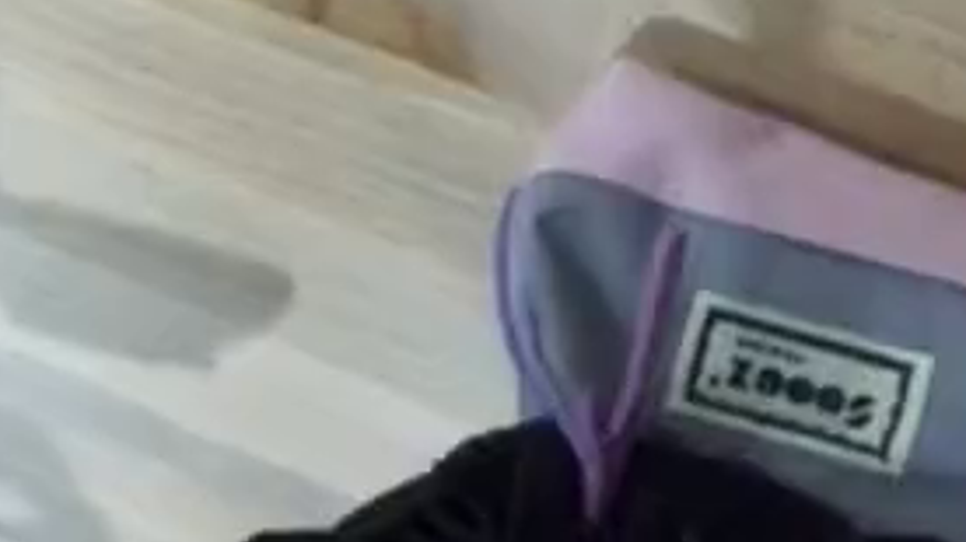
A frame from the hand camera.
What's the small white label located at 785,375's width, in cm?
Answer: 1.9 cm.
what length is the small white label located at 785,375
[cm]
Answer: 3.9 cm.
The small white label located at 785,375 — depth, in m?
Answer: 0.201 m.
